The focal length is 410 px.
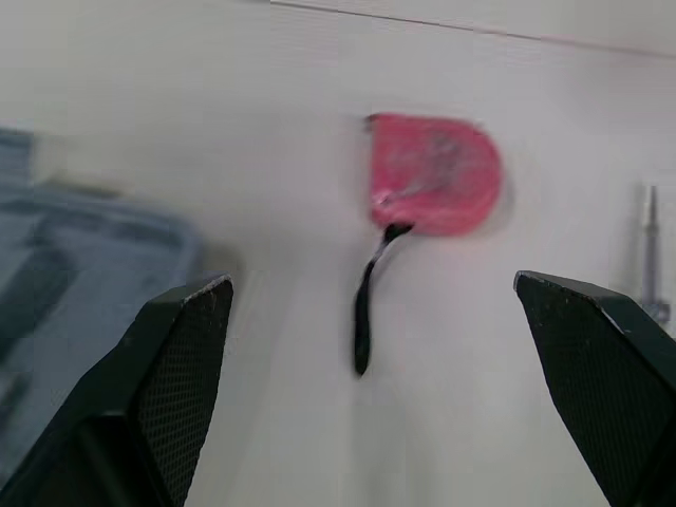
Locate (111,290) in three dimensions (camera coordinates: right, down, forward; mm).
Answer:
(-91, 15, 164)

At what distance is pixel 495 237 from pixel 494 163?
3.5 centimetres

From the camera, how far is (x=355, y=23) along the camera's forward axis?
0.840ft

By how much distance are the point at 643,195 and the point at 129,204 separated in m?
0.232

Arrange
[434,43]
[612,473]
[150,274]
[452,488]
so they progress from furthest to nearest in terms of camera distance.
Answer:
1. [434,43]
2. [150,274]
3. [452,488]
4. [612,473]

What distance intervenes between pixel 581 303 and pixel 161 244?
152mm

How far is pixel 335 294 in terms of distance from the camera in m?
0.169

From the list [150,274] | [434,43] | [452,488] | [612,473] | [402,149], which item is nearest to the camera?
[612,473]

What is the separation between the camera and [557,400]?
85mm

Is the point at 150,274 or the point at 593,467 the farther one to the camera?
the point at 150,274

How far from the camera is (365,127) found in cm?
21.4

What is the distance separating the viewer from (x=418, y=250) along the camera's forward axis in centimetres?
17.9

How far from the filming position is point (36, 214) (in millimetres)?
178

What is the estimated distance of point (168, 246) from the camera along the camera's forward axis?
16.9cm

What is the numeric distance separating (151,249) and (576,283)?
153 mm

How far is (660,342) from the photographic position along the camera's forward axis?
0.209 feet

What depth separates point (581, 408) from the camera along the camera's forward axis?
0.249ft

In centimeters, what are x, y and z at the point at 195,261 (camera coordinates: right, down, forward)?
(-5.8, 0.3, 16.6)

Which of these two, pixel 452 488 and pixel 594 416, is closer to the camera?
pixel 594 416

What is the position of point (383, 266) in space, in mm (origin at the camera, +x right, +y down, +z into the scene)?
(19, 5, 175)

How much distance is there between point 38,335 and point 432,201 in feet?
0.547

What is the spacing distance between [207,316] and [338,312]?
0.282 ft

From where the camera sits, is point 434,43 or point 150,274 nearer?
point 150,274
